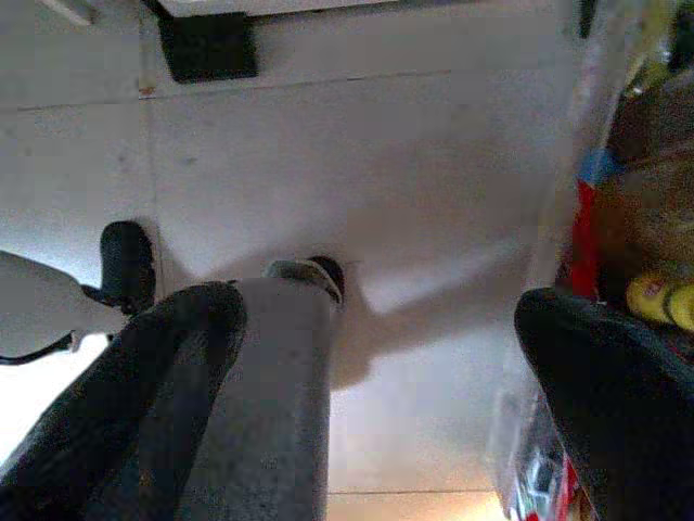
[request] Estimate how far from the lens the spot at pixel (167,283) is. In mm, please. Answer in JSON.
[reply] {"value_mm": 626}
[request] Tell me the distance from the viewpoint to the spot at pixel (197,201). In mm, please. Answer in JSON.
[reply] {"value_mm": 606}
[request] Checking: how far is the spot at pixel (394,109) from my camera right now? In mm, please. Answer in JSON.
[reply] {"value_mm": 578}
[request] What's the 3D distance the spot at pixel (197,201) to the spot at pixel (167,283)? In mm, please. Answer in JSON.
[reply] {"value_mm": 128}
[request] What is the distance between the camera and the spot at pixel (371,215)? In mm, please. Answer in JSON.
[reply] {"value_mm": 601}
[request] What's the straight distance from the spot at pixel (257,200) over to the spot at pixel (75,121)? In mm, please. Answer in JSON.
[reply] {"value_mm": 277}
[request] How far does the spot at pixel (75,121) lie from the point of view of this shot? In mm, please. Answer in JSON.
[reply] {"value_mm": 603}
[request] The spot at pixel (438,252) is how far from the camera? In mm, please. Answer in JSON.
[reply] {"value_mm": 605}
